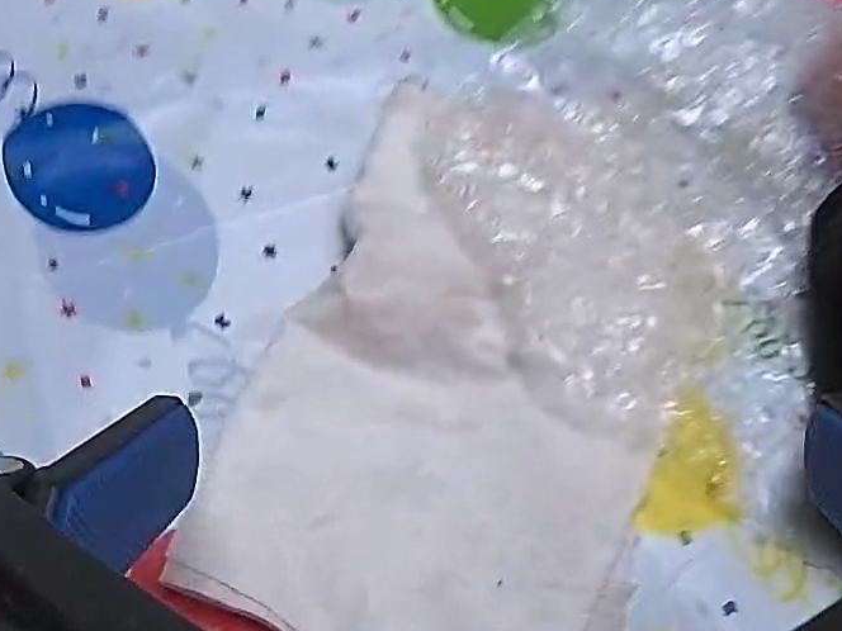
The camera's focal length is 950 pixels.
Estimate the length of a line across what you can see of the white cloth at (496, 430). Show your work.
Actual size ~ 8.8 cm
Edge pixels: (283, 330), (639, 497)
Size in the image = sqrt((639 - 283)**2 + (497 - 330)**2) = 393 px
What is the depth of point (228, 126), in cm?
24.5
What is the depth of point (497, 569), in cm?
18.5
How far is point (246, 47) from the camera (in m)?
0.264
